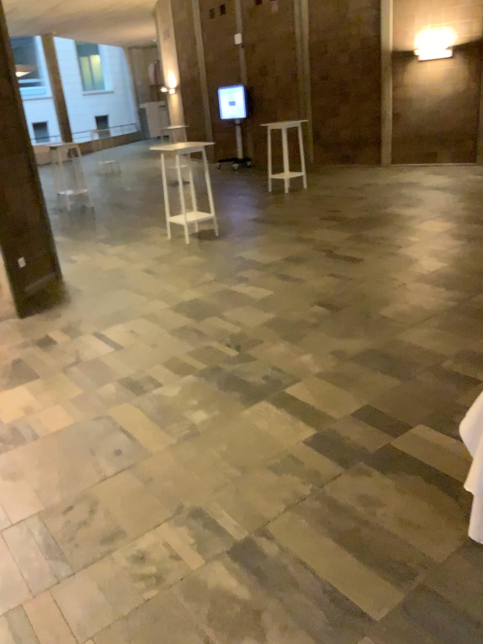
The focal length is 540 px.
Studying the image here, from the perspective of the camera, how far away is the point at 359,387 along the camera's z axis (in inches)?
126

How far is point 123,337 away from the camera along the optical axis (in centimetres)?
419

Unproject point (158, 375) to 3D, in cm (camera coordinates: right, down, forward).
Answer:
(-54, 39, 356)

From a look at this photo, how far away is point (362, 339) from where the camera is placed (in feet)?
12.4

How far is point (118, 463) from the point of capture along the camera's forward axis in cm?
272

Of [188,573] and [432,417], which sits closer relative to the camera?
[188,573]

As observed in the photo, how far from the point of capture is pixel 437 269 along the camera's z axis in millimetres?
4996

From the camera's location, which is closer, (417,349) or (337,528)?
(337,528)

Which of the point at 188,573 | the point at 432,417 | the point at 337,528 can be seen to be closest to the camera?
the point at 188,573

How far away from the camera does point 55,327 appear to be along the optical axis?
4543 millimetres

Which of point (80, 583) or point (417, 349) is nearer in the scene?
point (80, 583)

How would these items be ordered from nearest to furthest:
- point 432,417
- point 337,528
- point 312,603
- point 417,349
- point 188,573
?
point 312,603 → point 188,573 → point 337,528 → point 432,417 → point 417,349

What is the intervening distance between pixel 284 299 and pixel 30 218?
7.99 feet

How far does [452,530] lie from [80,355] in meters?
2.80

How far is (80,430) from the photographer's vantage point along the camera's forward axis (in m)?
3.03

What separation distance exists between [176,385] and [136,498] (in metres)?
1.04

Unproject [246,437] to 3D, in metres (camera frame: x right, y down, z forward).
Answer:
(0.03, 0.64, 2.83)

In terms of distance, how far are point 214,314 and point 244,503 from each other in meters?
2.26

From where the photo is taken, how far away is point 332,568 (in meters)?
2.00

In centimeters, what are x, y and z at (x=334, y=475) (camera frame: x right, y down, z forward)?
(43, 74, 248)

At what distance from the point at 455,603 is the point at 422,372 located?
64.2 inches

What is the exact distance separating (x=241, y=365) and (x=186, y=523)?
56.8 inches

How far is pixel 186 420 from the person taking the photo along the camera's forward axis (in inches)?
120
